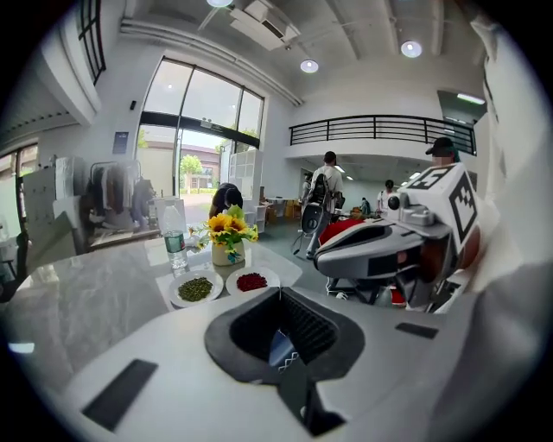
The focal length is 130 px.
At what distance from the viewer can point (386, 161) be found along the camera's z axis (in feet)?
10.098

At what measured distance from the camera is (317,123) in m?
3.794

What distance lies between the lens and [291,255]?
2069 mm

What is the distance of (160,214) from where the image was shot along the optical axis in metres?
2.130

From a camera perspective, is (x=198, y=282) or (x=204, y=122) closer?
(x=198, y=282)

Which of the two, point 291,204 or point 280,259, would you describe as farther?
point 291,204

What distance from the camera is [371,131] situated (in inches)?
110.60

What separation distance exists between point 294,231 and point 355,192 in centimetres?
496.1

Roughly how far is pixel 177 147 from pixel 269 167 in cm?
282.7

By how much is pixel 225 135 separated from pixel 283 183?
267.3 centimetres

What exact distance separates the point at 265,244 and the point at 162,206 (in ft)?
7.439

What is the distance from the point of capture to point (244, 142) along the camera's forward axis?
365.6cm

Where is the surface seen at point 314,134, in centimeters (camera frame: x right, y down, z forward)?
(133.0, -308.4, 400.0)

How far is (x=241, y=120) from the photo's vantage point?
3411 millimetres

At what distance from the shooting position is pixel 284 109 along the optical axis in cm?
410.4

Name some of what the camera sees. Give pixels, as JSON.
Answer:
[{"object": "stitched chair fabric", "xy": [282, 344]}]

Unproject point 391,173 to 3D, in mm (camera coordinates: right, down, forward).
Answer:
(4381, -1846, 3852)
